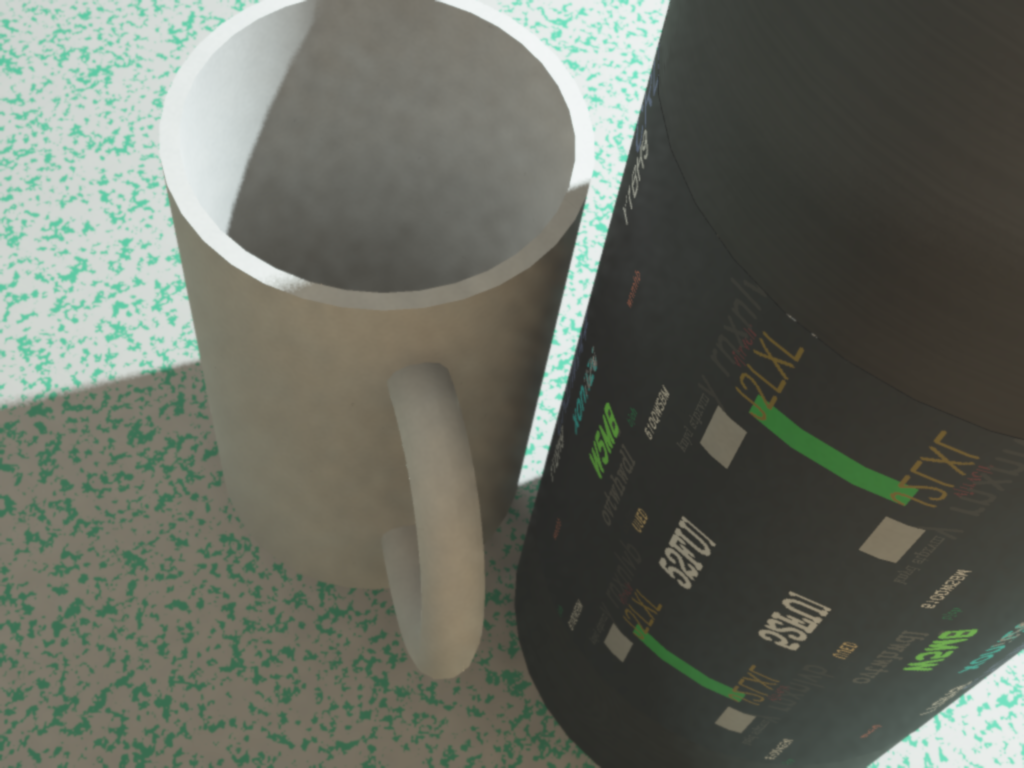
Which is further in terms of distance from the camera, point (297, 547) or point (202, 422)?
point (202, 422)

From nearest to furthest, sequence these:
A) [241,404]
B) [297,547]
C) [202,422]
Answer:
[241,404] < [297,547] < [202,422]

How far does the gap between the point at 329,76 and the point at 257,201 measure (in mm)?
30

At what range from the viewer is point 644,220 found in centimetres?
15.1

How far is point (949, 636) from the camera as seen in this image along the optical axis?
6.58 inches

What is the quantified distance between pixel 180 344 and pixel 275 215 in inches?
2.36

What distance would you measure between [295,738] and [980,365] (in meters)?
0.178

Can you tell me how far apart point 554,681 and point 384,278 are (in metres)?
0.096

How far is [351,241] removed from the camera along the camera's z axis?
0.896ft

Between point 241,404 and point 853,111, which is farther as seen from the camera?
point 241,404

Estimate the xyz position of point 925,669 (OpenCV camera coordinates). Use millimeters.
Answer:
(58, 40, 179)

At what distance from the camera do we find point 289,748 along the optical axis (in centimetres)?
25.5

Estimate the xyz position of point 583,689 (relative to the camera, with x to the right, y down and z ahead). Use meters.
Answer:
(0.013, 0.057, 0.239)

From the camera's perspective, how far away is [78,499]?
0.277 metres

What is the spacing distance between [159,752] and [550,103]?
0.146 meters

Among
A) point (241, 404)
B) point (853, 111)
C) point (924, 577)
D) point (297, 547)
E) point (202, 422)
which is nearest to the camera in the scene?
point (853, 111)

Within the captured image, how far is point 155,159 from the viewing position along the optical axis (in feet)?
1.070

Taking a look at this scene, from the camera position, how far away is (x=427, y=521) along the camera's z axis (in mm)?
189

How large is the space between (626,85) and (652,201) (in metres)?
0.219

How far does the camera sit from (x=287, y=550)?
266 millimetres

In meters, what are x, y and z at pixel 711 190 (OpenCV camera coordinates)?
(0.020, -0.020, 0.131)

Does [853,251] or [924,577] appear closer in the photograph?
[853,251]

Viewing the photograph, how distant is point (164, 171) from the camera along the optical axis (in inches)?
7.54
